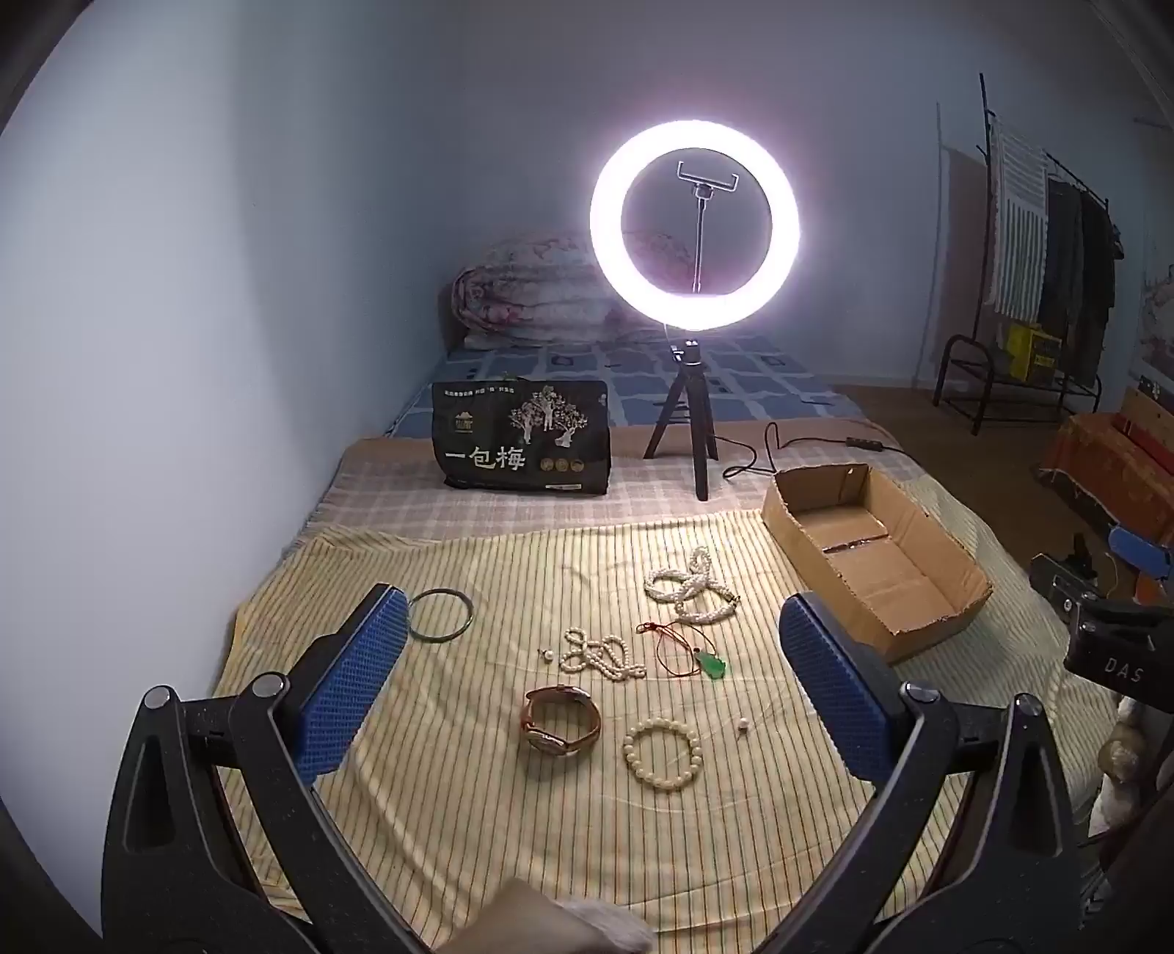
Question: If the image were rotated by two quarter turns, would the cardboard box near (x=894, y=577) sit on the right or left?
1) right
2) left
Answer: 2

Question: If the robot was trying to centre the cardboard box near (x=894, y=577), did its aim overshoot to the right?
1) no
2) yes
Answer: 1

